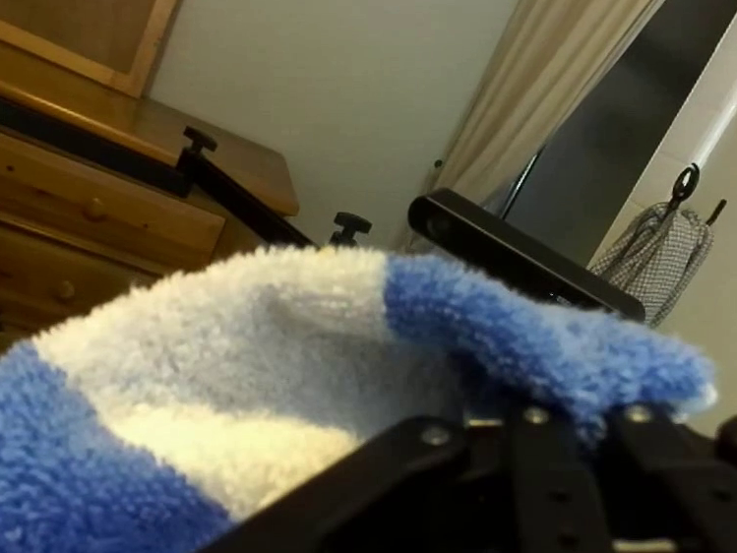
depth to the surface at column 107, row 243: 1655 millimetres
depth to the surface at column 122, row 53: 1849 millimetres
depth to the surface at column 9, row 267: 1627 millimetres
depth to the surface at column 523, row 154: 1702 millimetres
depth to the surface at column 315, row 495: 105 millimetres
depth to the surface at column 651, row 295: 1241 millimetres
